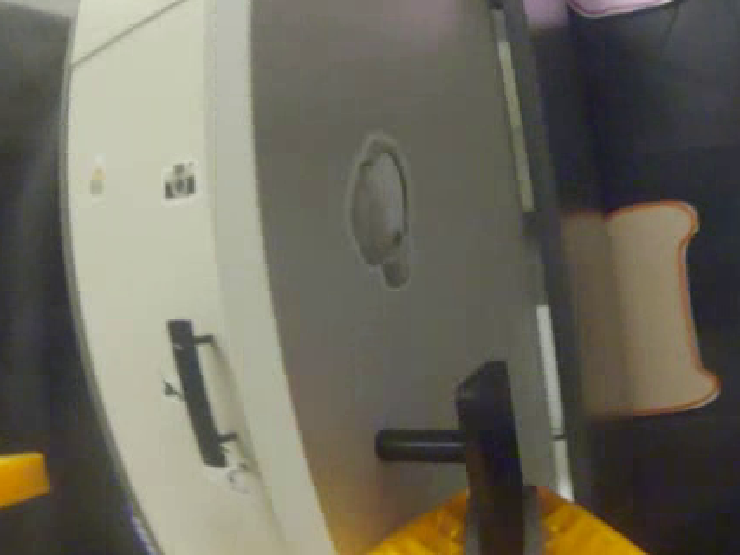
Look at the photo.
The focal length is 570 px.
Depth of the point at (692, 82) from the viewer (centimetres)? 44 cm
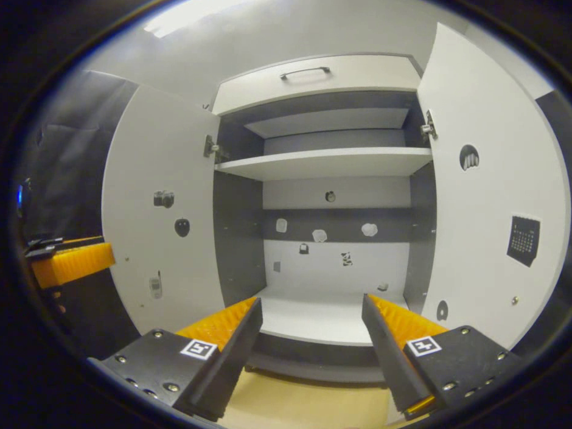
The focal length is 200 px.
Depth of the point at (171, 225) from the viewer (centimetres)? 29 cm
